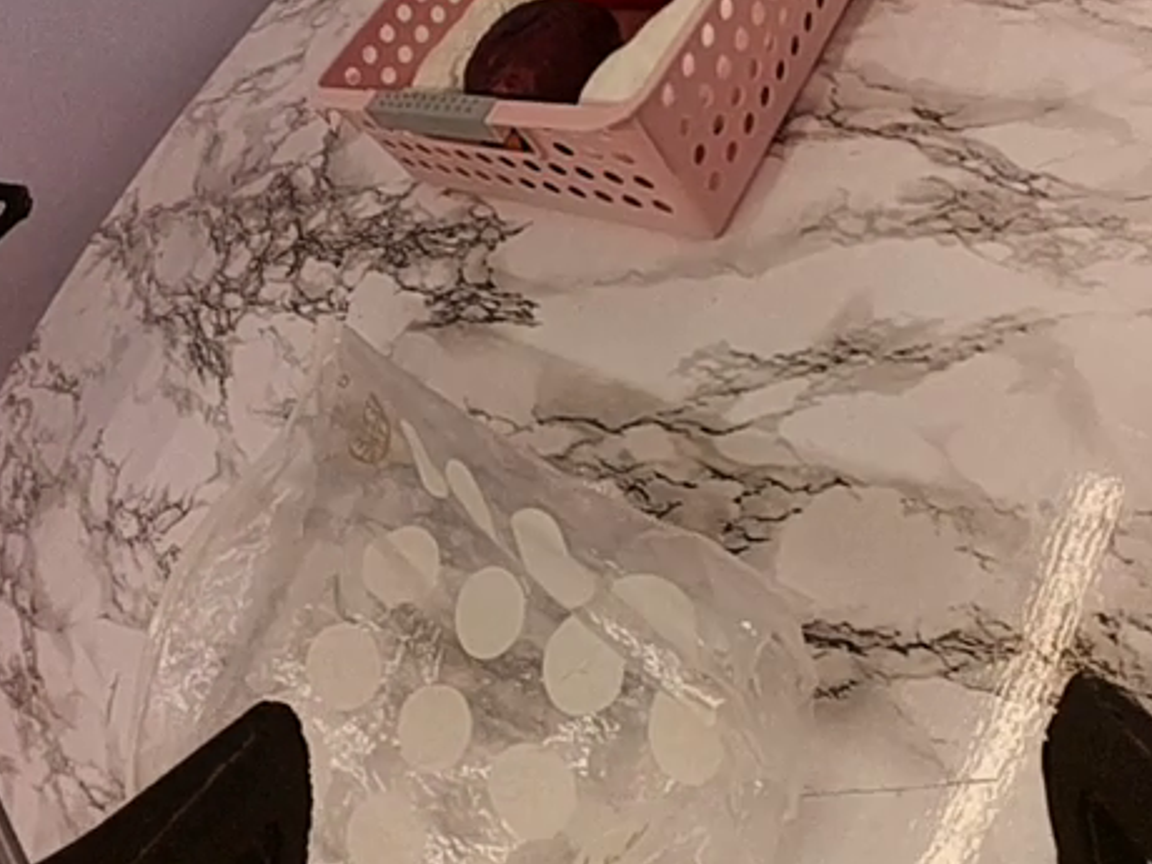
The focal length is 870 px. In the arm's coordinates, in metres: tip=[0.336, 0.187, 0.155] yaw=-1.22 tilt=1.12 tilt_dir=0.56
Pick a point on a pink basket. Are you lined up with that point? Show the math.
Pink basket: at (664, 159)
Going straight down, the gripper lands at: (887, 803)
Gap right in the image ≈ -0.037 m
Gap up in the image ≈ 0.201 m
Image right, in the arm's axes = (cos(yaw), sin(yaw)) = (cos(-1.22), sin(-1.22)) = (0.344, -0.939)
Image up, in the arm's axes = (-sin(yaw), cos(yaw)) = (0.939, 0.344)
Move = gap right · image right + gap up · image up = -0.037 · (0.344, -0.939) + 0.201 · (0.939, 0.344) = (0.176, 0.104) m
New position = tip + move = (0.336, 0.187) + (0.176, 0.104) = (0.512, 0.291) m
Length of the move = √(0.176² + 0.104²) = 0.204 m
Lined up (within 0.02 m)? 0.204 ≥ 0.02, so no
